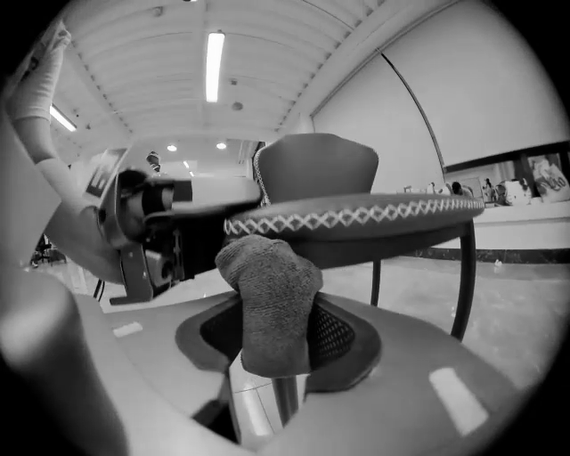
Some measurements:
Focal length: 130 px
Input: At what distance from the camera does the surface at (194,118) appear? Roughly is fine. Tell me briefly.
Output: Maybe 7 feet.
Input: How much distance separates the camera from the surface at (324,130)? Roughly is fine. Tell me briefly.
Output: 7 feet, roughly.
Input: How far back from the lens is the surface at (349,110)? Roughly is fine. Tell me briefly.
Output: About 5 feet from the camera.
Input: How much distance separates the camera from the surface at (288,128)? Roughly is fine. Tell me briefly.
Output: The surface at (288,128) sits about 9 feet away.
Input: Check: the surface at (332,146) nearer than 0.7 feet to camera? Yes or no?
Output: No.
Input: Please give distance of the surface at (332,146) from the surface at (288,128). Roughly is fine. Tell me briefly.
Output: Estimated: 10 feet.
